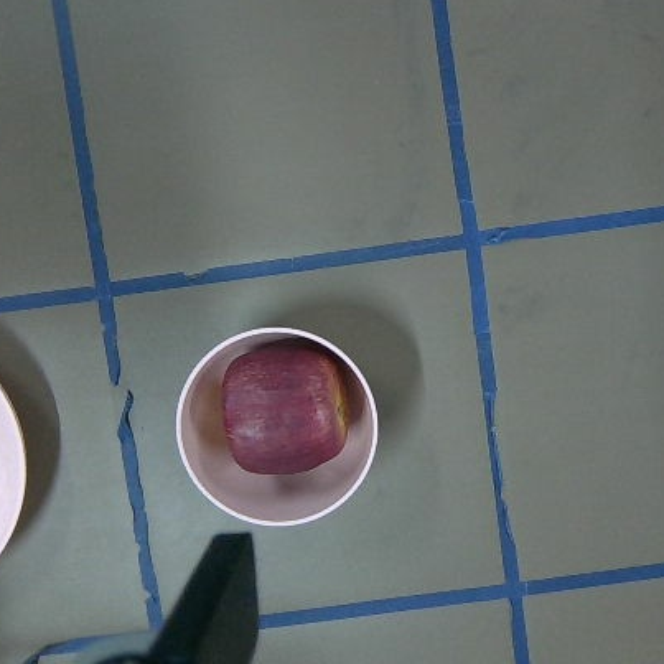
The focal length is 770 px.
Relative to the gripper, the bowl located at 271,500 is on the left.
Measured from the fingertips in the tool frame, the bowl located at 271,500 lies 11.5 centimeters to the left, 12.4 centimeters down and 32.1 centimeters forward.
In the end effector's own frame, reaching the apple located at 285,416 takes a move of 10.0 centimeters to the left, 6.1 centimeters down and 29.5 centimeters forward.
